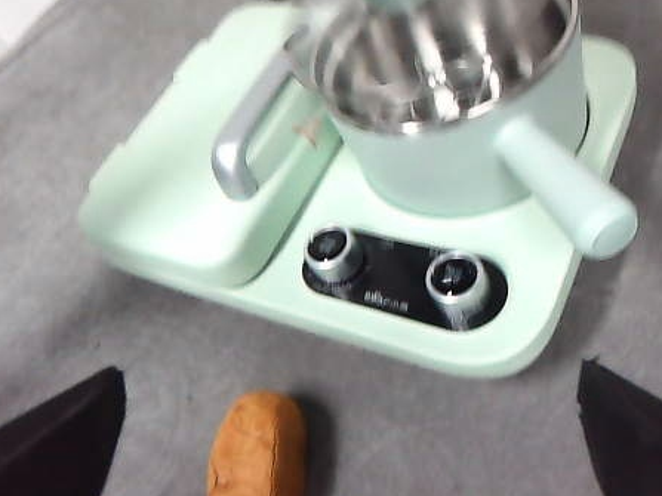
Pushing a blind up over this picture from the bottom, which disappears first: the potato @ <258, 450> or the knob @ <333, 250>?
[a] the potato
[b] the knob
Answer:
a
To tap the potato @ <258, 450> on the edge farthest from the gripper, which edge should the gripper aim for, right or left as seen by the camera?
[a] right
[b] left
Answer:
b
